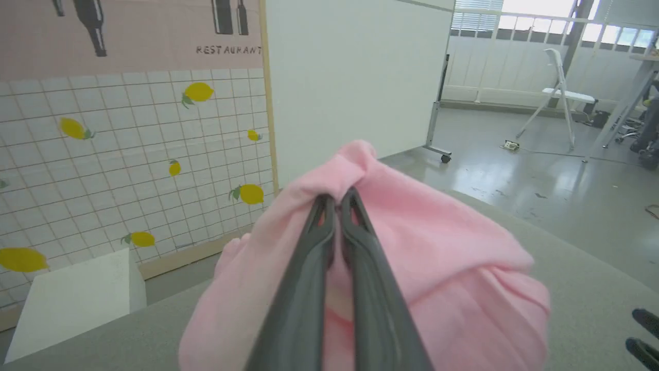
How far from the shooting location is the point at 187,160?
0.715m

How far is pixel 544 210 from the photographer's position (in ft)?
4.096

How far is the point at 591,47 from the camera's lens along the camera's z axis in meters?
2.540

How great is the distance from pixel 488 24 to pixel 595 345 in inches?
134.41

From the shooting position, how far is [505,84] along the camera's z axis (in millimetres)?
2879

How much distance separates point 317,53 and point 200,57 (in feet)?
1.626

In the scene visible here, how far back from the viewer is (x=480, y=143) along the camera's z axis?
6.642 ft

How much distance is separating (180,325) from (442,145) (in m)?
2.034

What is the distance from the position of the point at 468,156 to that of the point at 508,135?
757mm

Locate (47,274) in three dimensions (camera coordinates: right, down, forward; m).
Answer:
(-0.726, 0.257, 0.615)

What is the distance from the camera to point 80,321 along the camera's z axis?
1.696 feet

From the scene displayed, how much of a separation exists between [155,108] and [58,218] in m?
0.359

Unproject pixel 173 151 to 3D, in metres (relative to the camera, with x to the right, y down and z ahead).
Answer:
(-0.417, -0.067, 0.683)

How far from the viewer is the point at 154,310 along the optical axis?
1.103ft

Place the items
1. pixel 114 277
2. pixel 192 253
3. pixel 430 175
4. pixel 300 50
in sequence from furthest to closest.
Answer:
pixel 430 175
pixel 300 50
pixel 192 253
pixel 114 277

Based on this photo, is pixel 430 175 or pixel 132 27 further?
pixel 430 175

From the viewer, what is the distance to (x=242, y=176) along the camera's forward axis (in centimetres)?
82.9

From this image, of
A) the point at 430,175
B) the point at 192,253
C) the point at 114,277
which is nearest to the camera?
the point at 114,277

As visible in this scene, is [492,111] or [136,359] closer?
[136,359]

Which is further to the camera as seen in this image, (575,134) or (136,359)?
(575,134)

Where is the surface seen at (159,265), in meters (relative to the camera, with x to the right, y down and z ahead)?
(-0.532, 0.282, 0.790)

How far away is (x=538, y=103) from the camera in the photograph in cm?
281.6

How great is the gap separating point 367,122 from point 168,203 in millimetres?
956
